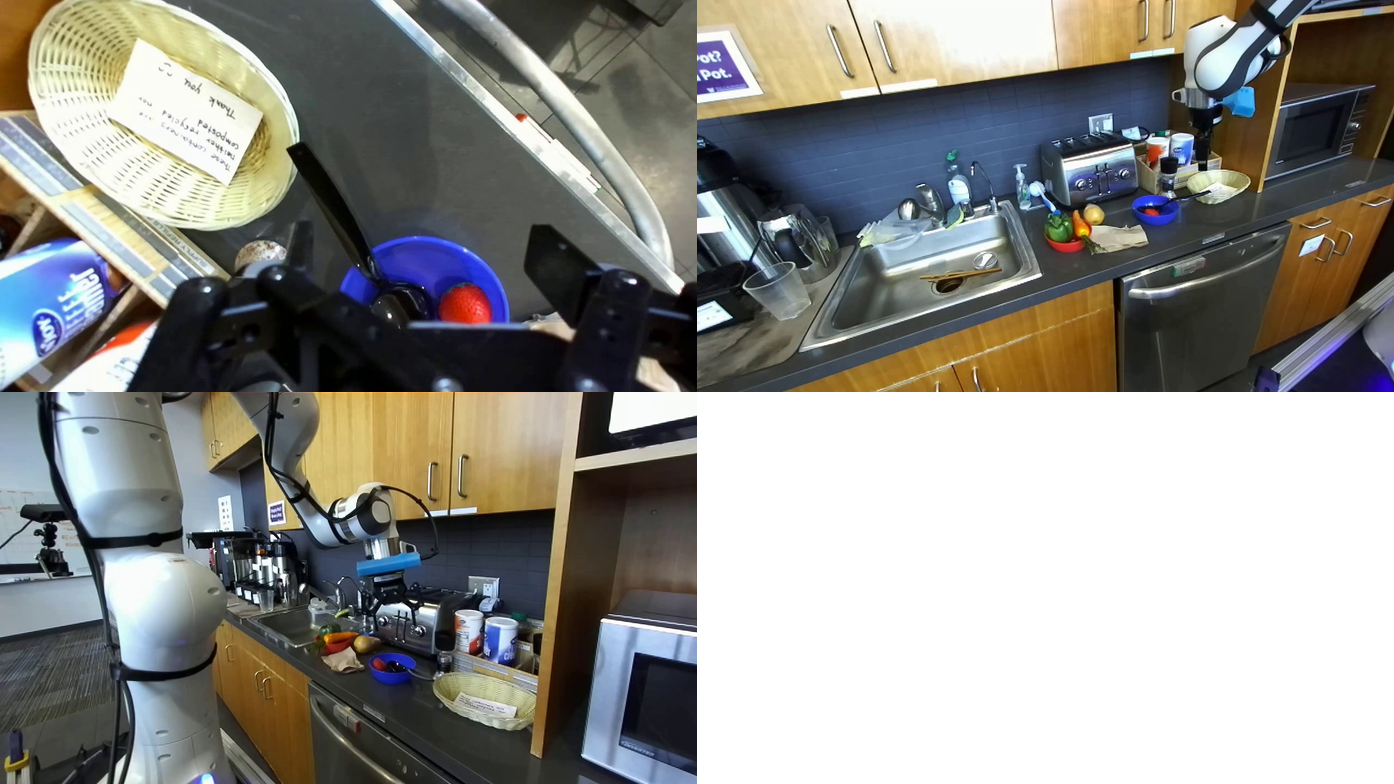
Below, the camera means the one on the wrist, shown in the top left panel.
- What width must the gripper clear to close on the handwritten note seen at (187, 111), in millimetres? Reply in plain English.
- Measured across, the handwritten note seen at (187, 111) comes to 75 mm.
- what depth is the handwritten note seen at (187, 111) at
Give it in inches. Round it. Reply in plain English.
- The distance between the lens and the handwritten note seen at (187, 111) is 14 in.
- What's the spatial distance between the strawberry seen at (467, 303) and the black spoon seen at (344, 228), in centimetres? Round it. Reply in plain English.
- The vector from the strawberry seen at (467, 303) to the black spoon seen at (344, 228) has a length of 12 cm.
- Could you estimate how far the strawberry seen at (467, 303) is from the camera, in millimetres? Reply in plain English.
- The distance from the camera to the strawberry seen at (467, 303) is 337 mm.
